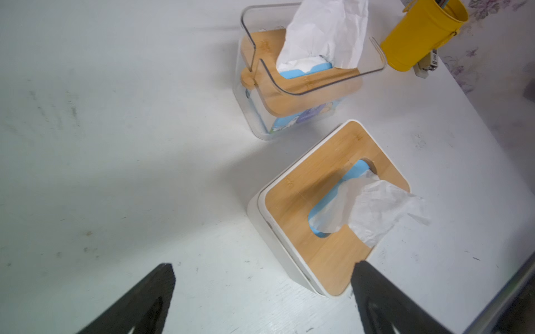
how much to nudge the hand left or right for the white tissue paper @ (x=326, y=30)
[A] left: 0.08 metres
[B] right: 0.08 metres
Answer: B
Project the fingertip-to-white tissue paper @ (x=326, y=30) vector onto the approach axis: how long is it?
[A] 0.24 metres
[B] 0.05 metres
[C] 0.11 metres
Answer: A
up or down in the cam view to aim at the white tissue paper @ (x=326, y=30)
[A] up
[B] down
Answer: A
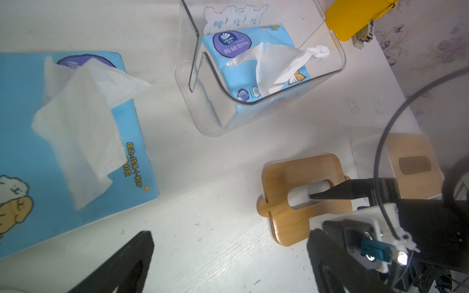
how much to nudge the hand left or right for the tissue @ (x=281, y=59)
[A] right: 0.06 metres
[B] left: 0.06 metres
Answer: A
Project the fingertip-to-tissue @ (x=281, y=59) vector onto the approach axis: how long is it?
[A] 0.30 metres
[B] 0.14 metres
Answer: B
up or down in the cam view to aim at the tissue @ (x=281, y=59)
[A] up
[B] down
Answer: A
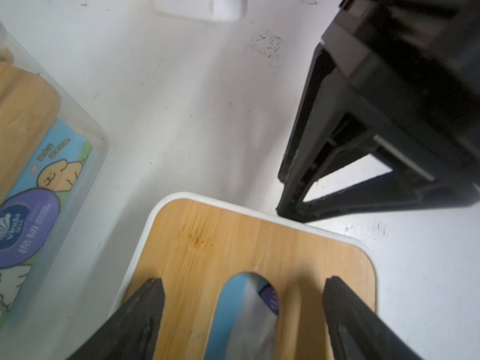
how much to nudge the hand left or right for the cartoon-printed blue pack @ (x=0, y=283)
[A] right: 0.16 metres
[B] left: 0.16 metres
Answer: B
Project the fingertip-to-cartoon-printed blue pack vector onto the approach axis: how long is it?
[A] 0.03 metres
[B] 0.06 metres
Answer: A
